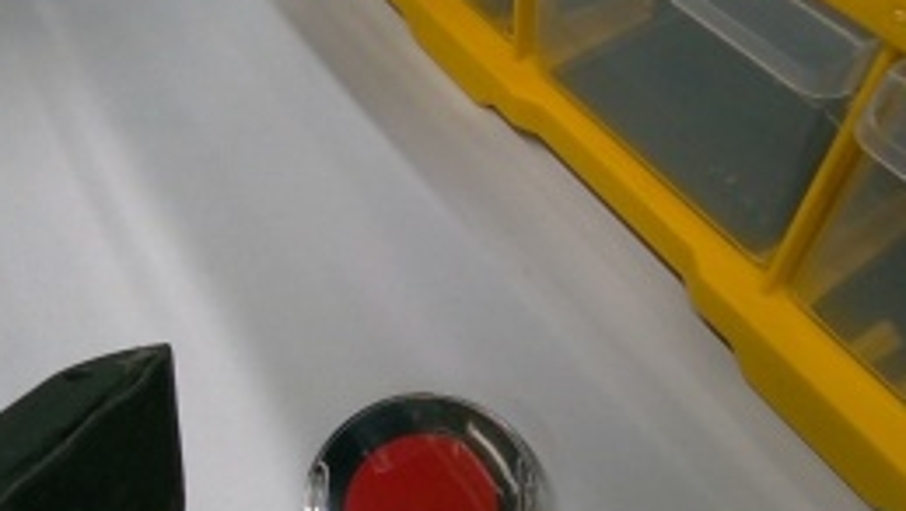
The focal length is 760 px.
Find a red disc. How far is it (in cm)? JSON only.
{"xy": [425, 509], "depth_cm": 20.0}
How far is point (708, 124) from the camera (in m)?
0.21
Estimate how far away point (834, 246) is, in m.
0.19
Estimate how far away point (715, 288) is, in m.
0.22
